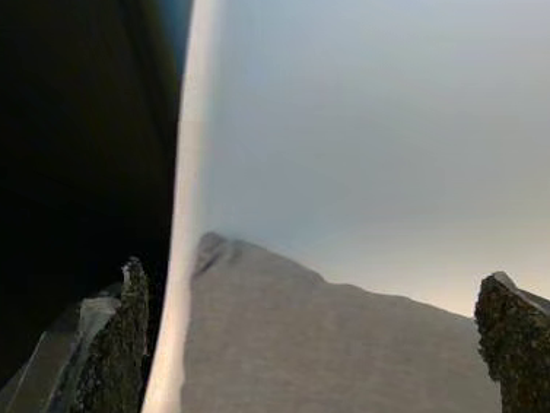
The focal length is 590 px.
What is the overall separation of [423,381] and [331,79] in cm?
17.7

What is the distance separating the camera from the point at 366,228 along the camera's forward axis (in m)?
0.400

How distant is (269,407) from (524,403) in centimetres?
22.6

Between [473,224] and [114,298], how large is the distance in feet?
1.133

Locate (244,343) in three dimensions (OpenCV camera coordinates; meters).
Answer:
(-0.018, 0.079, 0.339)

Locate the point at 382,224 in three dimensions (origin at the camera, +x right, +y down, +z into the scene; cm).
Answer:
(7.2, 1.2, 40.0)

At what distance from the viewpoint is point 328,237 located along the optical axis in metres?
0.400

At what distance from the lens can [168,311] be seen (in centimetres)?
38.4

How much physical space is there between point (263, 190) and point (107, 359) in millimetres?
304

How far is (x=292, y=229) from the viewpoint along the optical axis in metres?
0.397

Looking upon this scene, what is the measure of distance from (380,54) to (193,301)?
192 mm

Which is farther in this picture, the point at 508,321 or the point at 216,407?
the point at 216,407

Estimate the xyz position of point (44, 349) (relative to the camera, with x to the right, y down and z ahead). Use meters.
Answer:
(-0.031, 0.019, 0.077)

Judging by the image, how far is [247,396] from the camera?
0.309 metres

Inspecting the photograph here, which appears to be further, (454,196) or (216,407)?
(454,196)

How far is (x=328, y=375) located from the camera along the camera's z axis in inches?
12.28

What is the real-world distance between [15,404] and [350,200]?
33.3cm

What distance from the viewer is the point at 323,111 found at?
1.180ft

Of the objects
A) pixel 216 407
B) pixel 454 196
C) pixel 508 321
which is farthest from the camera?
pixel 454 196

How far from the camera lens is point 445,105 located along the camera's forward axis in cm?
35.9

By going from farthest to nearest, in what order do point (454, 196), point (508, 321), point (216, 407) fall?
1. point (454, 196)
2. point (216, 407)
3. point (508, 321)

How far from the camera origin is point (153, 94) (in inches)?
24.69

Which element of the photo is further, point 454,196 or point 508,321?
point 454,196
